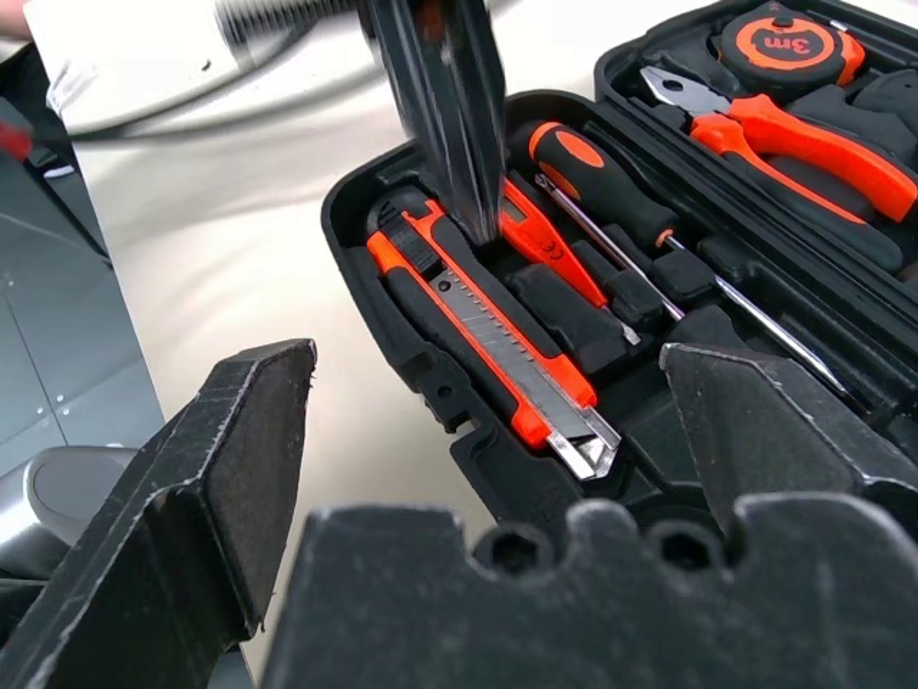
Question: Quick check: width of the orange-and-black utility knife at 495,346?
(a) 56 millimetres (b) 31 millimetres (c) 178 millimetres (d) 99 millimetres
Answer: b

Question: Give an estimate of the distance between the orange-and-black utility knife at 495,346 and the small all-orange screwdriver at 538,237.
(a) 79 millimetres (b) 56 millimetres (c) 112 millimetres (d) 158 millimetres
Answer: b

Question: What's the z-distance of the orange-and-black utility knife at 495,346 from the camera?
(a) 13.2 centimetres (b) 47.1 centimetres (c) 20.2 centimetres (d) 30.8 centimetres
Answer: c

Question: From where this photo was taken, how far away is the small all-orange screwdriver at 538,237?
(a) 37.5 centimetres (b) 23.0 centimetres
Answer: b

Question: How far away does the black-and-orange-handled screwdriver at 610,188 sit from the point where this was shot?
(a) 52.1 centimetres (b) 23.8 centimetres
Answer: b

